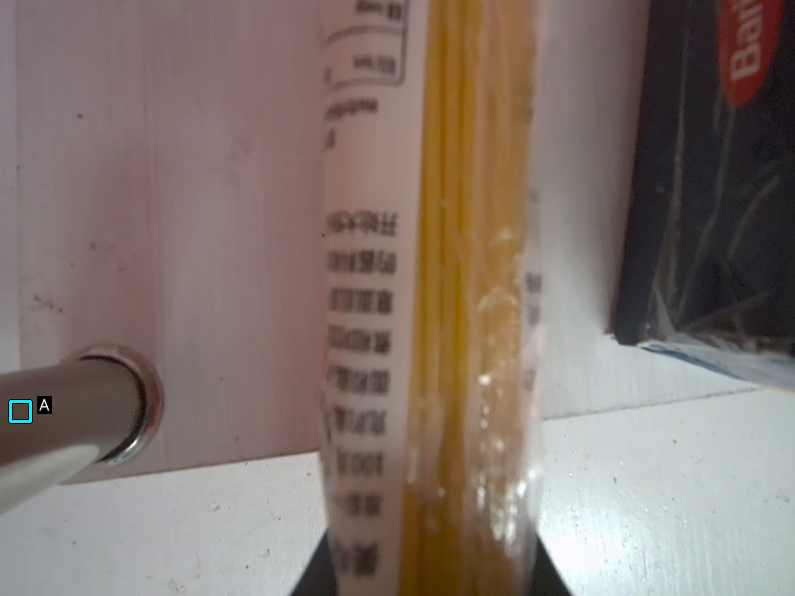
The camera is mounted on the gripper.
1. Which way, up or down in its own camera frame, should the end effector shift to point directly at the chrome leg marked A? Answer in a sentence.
The answer is up.
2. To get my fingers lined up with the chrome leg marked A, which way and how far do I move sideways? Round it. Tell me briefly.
Looks like 8 cm left.
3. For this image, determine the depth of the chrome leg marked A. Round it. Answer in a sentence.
That's 7 cm.
